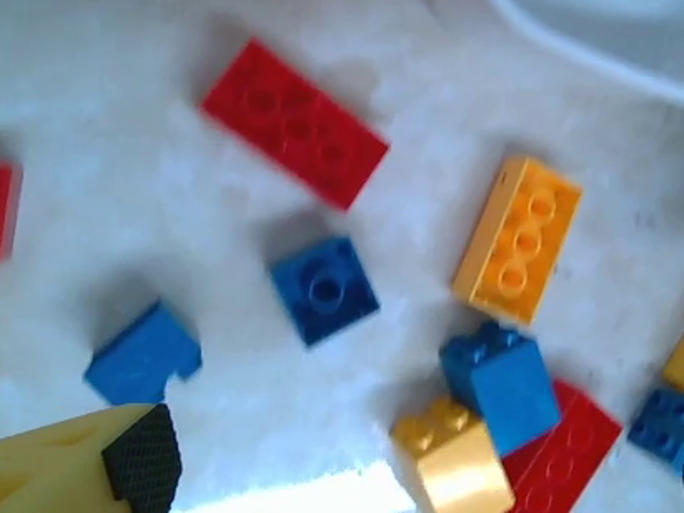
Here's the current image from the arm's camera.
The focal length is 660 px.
Is the blue lego near (498, 378) within a radius of 9.5cm around the gripper fingertips? True or false?
Answer:
false
Tell me the sideways distance I'd have to cover to line up with the blue brick near (132, 370). Reply in plain English.
Answer:
For the blue brick near (132, 370): 9.5cm to the left.
Please estimate how far the red lego near (262, 100) lies ahead of the gripper tips along its pointing axis. Reply in plain English.
Answer:
Estimated 15.6cm.
